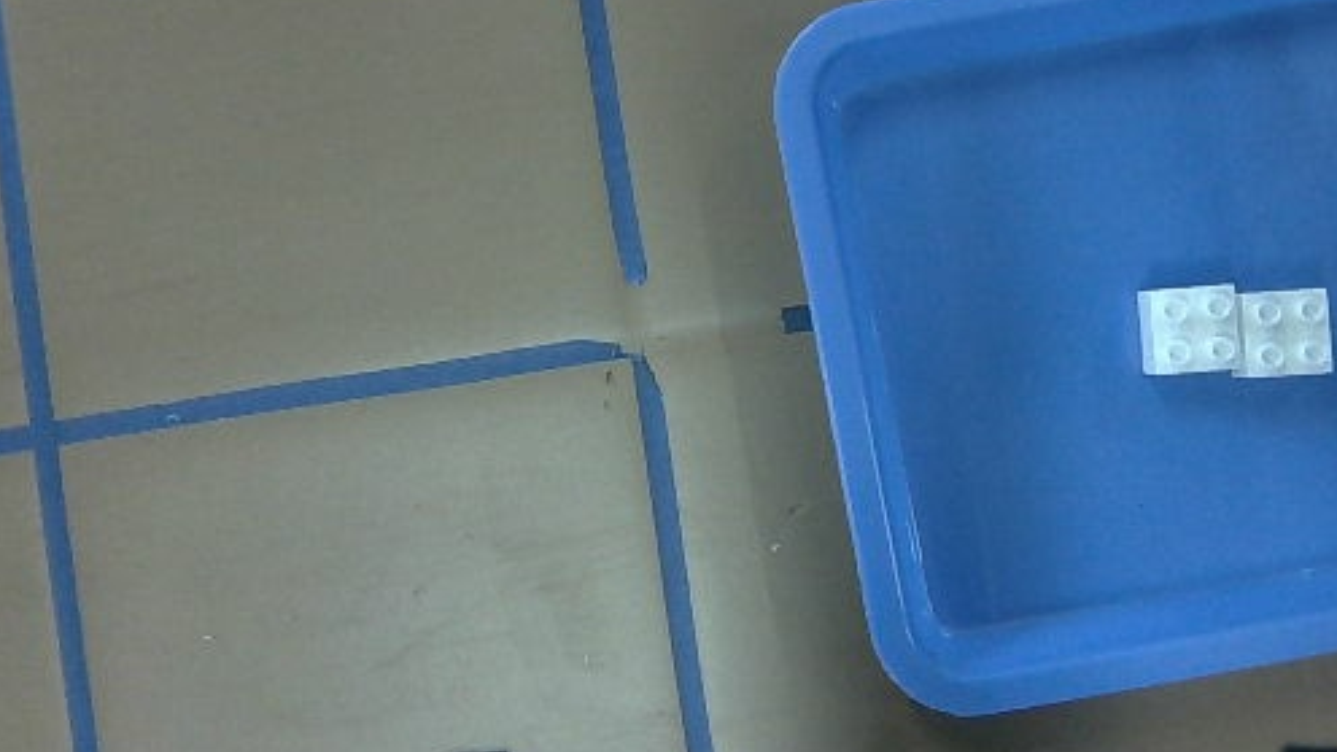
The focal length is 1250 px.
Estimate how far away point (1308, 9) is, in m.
0.490
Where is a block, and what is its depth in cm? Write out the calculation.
Position in the image: (1190, 335)
Opposite edges: (1142, 333), (1236, 326)
Apparent size = sqrt((1236 - 1142)**2 + (333 - 326)**2) = 94 px
Actual size ~ 3.5 cm
Distance from the camera = focal length * actual size / apparent size = 1250 * 3.5 / 94 = 46.5 cm
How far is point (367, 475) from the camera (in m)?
0.493
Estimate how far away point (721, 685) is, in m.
0.489
